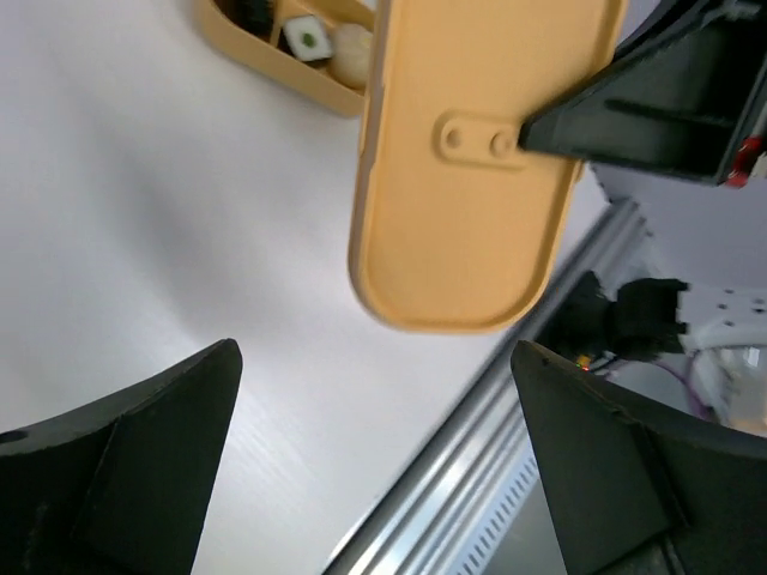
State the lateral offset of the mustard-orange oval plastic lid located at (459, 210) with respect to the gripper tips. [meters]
Right by 0.034 meters
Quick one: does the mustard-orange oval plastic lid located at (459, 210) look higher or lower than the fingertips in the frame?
Higher
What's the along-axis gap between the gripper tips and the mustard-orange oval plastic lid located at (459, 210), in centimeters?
8.1 centimeters
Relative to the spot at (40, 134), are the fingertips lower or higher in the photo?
Lower
